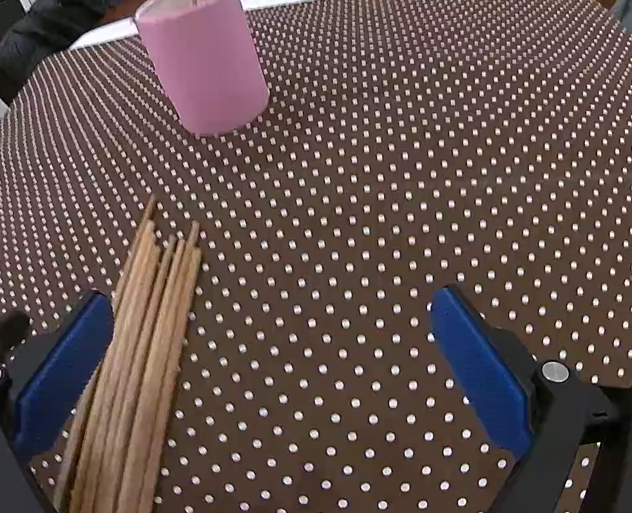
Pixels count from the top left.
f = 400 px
- Estimate how far from the lens the dotted tablecloth near x=430, y=179 is.
- 9.5 in
- How far does the surface at x=301, y=93 lie from the point of view of this shot?
- 12.4 in
- Which one is deeper in the image, the loose chopsticks near x=134, y=380 or the surface at x=446, y=497?
- the loose chopsticks near x=134, y=380
- Check whether the distance from the camera to the pink cup near x=201, y=62 is below 20 in.
- yes
- From the camera's point of view, is the surface at x=328, y=111 more than 30 in away?
- no
